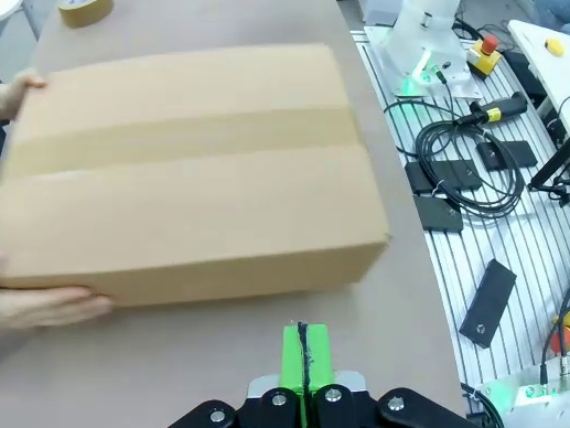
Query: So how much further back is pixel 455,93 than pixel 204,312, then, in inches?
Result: 15.5
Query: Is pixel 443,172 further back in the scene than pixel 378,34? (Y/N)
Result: N
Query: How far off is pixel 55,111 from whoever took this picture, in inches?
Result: 14.2
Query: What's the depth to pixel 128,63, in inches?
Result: 15.6
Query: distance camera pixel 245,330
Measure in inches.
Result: 16.8
